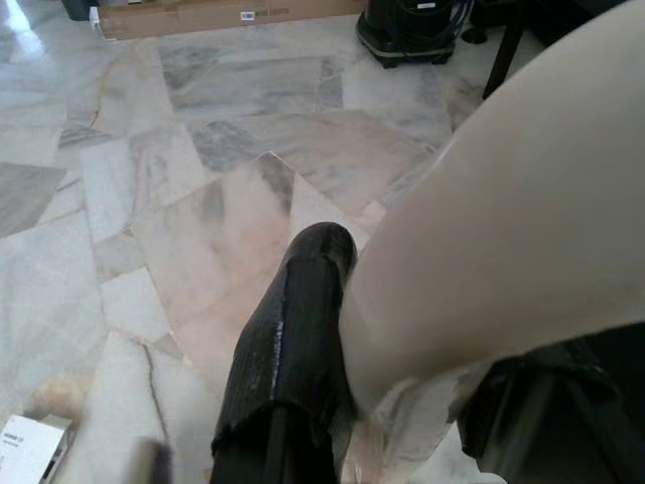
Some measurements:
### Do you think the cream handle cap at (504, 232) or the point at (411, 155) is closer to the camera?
Pretty sure it's the cream handle cap at (504, 232).

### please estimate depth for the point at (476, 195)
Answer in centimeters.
It's roughly 6.4 centimeters from the lens.

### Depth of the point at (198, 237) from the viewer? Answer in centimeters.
It's roughly 92.6 centimeters from the lens.

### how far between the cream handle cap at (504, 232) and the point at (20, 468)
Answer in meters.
I'd say 0.839 meters.

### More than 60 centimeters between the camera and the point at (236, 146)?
Yes

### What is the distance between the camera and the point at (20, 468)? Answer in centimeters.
Approximately 63.4 centimeters.

